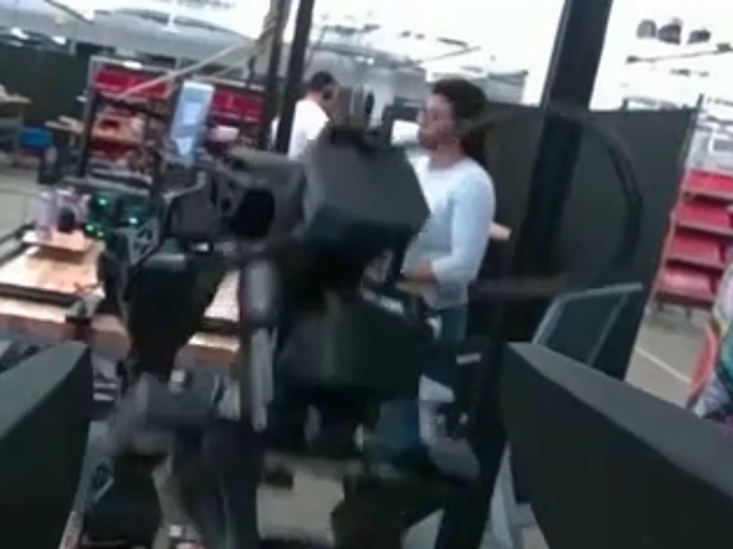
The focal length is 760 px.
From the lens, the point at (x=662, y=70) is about 5.03 metres away.
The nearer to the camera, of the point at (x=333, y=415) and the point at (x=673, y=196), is the point at (x=333, y=415).
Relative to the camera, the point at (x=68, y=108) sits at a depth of 5.35 metres.
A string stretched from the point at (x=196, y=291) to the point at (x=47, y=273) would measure 1.57 metres.
